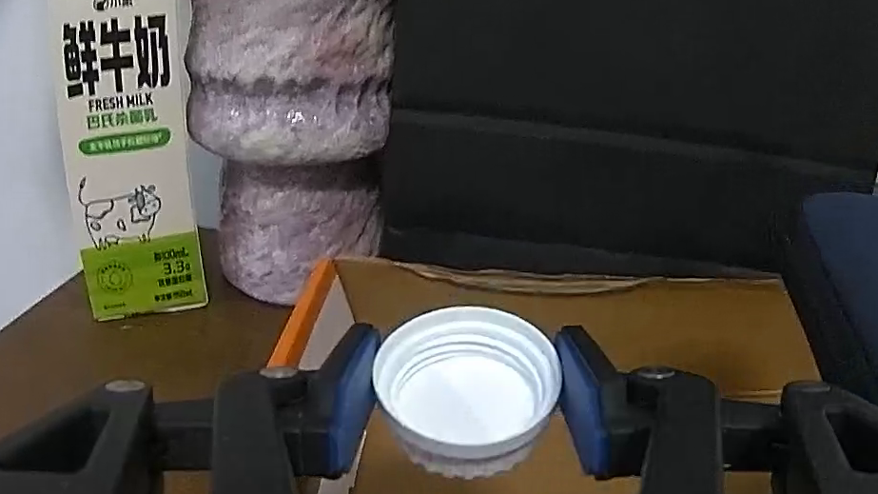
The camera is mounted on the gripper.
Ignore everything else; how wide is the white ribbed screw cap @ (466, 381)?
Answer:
3.4 centimeters.
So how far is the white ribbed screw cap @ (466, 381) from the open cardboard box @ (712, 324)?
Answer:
22.9 centimeters.
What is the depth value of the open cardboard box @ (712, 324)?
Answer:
32.4 centimeters.
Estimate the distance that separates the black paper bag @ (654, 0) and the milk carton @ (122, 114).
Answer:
27.6 centimeters.
